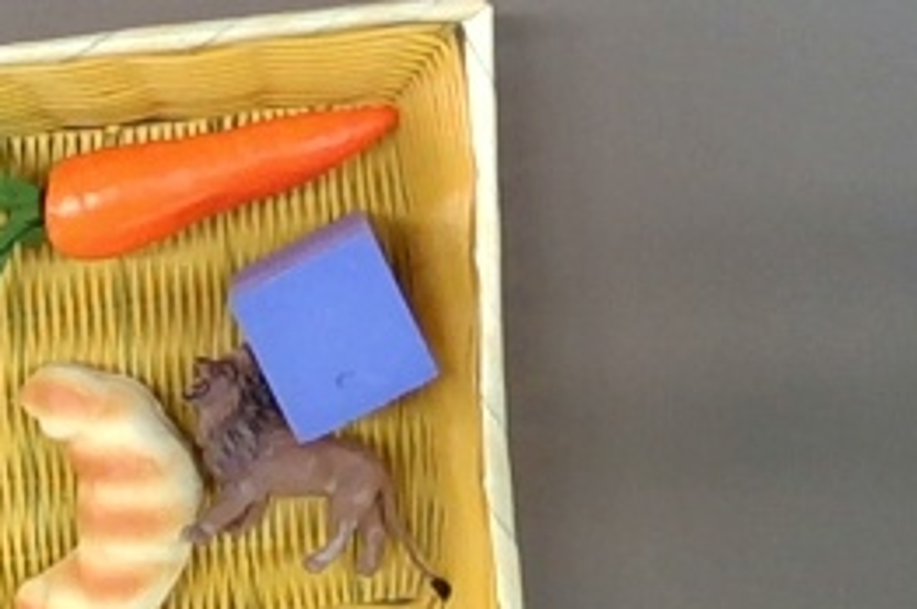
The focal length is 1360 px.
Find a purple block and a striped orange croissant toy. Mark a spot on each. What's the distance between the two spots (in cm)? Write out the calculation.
Purple block: pixel (330, 327), depth ≈ 50.6 cm
Striped orange croissant toy: pixel (113, 579), depth ≈ 54.8 cm
Offset across the image ≈ 13.7 cm
Depth offset = 54.8 − 50.6 = 4.2 cm
Straight-line distance = √(offset across the image² + depth offset²) = √(13.7² + 4.2²) = 14.3 cm
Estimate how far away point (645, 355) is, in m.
0.570
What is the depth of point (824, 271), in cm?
56.4
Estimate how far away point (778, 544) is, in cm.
58.1
